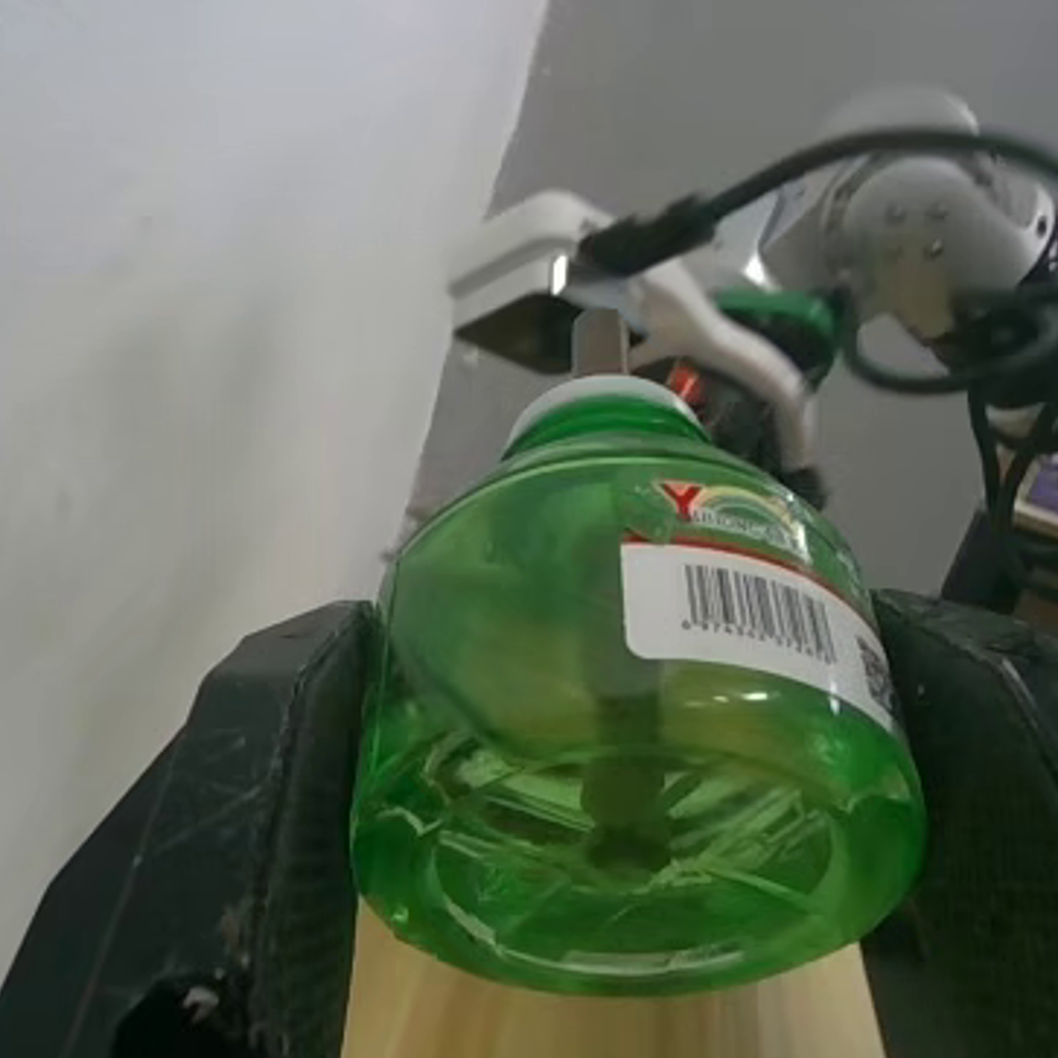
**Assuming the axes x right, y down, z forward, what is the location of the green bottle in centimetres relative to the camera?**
[0.8, 1.7, 7.6]

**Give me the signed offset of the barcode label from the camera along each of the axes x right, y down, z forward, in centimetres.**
[1.2, 0.5, 7.9]

